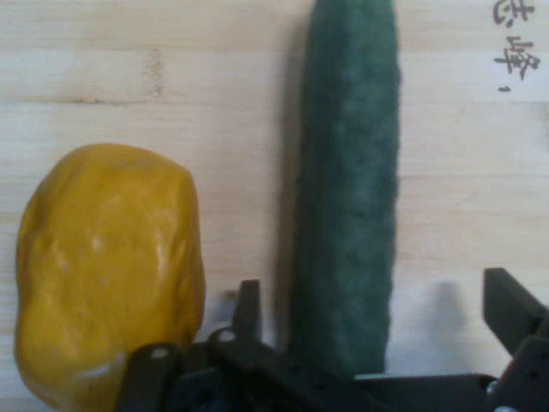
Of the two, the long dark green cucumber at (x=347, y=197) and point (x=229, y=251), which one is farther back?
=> Probably point (x=229, y=251).
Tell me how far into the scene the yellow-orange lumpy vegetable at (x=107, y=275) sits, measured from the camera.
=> I'd estimate 164 mm.
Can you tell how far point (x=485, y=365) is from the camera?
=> Somewhere near 206 mm.
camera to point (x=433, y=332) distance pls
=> 207 mm from the camera.
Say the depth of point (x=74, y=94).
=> About 217 mm.
